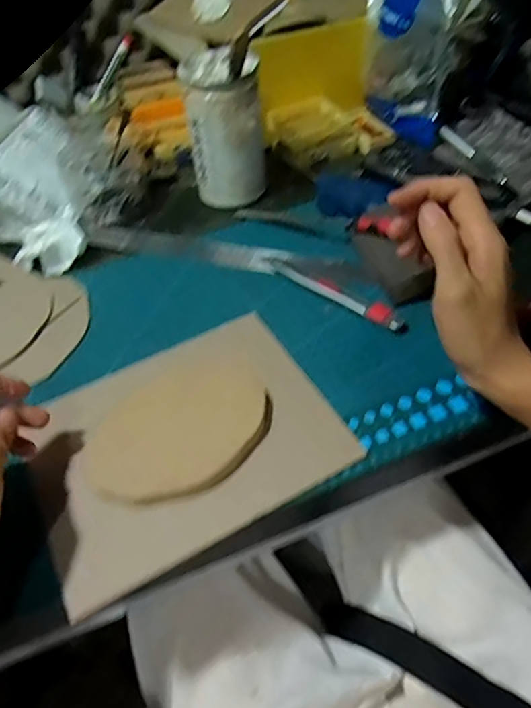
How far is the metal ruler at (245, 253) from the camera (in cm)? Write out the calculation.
Edges: (87, 233), (367, 275)
Real size across the view ~ 27.2 cm
Apparent size = sqrt((367 - 87)**2 + (275 - 233)**2) = 283 px
Focal length ~ 530 px
Distance from the camera = focal length * real size / apparent size = 530 * 27.2 / 283 = 50.9 cm
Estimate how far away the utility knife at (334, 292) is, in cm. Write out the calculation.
Edges: (274, 260), (405, 327)
Real size across the view ~ 12.7 cm
Apparent size = sqrt((405 - 274)**2 + (327 - 260)**2) = 147 px
Distance from the camera = focal length * real size / apparent size = 530 * 12.7 / 147 = 45.8 cm
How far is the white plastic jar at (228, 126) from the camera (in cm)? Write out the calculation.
Edges: (216, 47), (229, 209)
Real size across the view ~ 16.4 cm
Apparent size = sqrt((229 - 216)**2 + (209 - 47)**2) = 163 px
Distance from the camera = focal length * real size / apparent size = 530 * 16.4 / 163 = 53.3 cm
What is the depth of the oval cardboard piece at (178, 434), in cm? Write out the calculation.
Edges: (93, 485), (264, 386)
Real size across the view ~ 14.1 cm
Apparent size = sqrt((264 - 93)**2 + (485 - 386)**2) = 198 px
Distance from the camera = focal length * real size / apparent size = 530 * 14.1 / 198 = 37.7 cm
